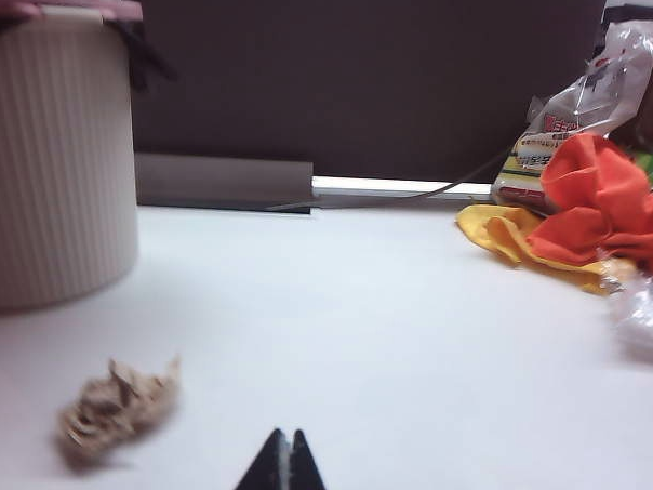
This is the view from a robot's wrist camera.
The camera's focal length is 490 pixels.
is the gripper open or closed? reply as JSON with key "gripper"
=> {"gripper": "closed"}
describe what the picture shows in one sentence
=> A white tabletop with a crumpled brown wad and a light ribbed bin on the left, red and yellow cloths beside a printed plastic bag on the right, and dark gripper tips at the bottom edge.
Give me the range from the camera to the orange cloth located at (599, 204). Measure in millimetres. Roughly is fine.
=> 577mm
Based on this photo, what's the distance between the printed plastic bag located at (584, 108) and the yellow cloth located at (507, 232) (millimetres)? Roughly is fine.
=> 221mm
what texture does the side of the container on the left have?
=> It has vertical ribs running down its side.
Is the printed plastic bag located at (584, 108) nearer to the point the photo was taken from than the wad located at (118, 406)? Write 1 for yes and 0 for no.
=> 0
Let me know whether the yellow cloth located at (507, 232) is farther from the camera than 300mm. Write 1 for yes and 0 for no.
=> 1
